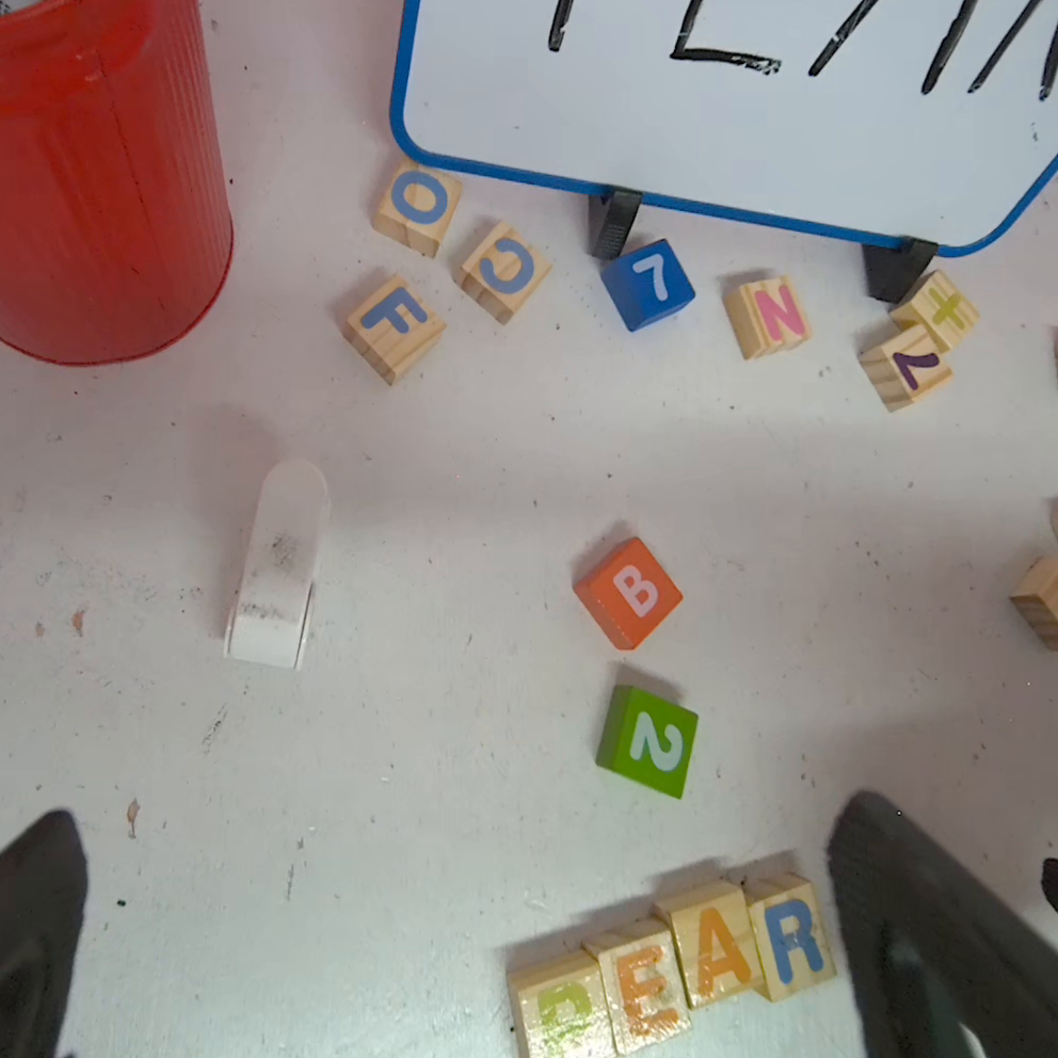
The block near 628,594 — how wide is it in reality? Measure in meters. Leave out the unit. 0.033
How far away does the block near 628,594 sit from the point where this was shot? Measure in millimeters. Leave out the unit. 280
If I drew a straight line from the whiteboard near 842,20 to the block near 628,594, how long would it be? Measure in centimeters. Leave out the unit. 22.3
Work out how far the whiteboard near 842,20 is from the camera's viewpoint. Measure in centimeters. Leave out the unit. 27.6
